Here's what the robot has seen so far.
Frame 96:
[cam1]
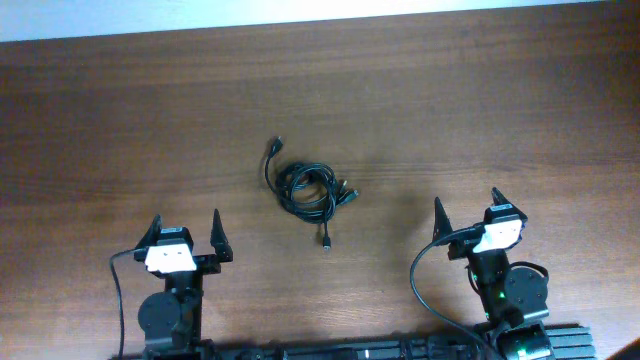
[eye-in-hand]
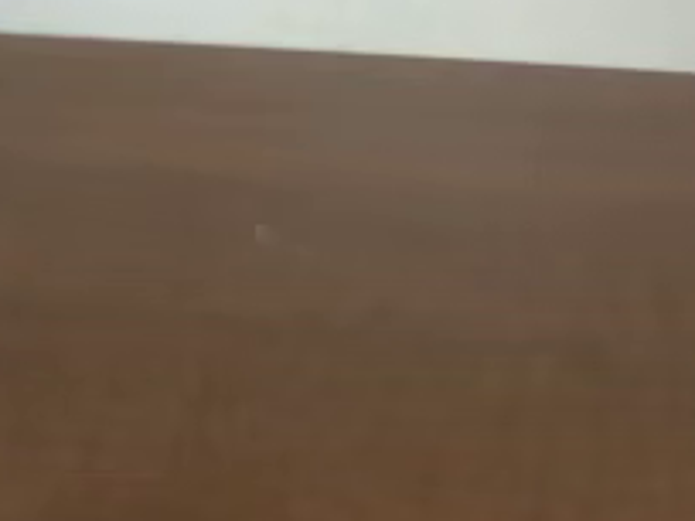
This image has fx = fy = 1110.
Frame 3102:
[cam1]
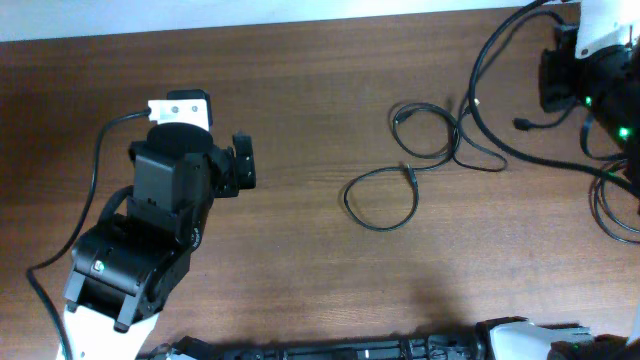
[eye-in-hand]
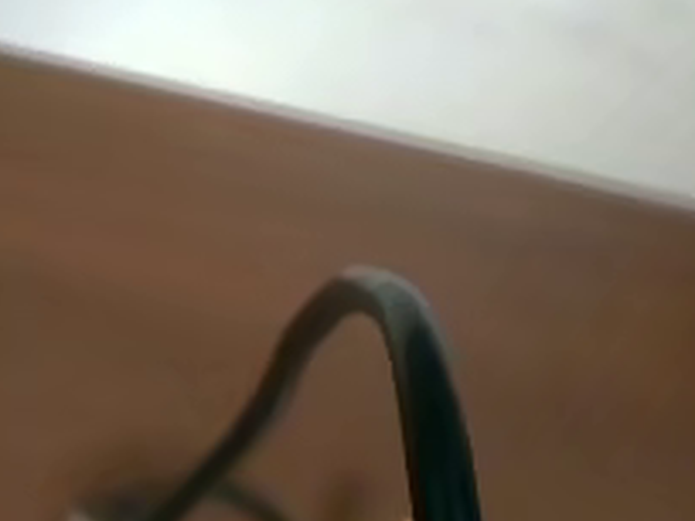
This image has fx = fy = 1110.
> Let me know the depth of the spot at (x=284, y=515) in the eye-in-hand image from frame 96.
about 13.3 in
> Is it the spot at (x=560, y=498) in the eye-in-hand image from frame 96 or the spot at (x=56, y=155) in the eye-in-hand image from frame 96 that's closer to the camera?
the spot at (x=560, y=498) in the eye-in-hand image from frame 96
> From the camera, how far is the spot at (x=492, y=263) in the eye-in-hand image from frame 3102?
about 27.6 in
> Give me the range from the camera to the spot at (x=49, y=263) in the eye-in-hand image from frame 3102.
about 26.0 in
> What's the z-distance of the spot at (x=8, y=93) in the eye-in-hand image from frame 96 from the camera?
about 23.8 in
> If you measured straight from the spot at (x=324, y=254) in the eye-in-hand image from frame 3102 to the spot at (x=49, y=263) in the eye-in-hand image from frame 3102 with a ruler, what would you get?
about 6.3 in
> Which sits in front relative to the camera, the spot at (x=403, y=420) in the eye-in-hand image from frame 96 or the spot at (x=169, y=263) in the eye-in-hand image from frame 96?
the spot at (x=403, y=420) in the eye-in-hand image from frame 96
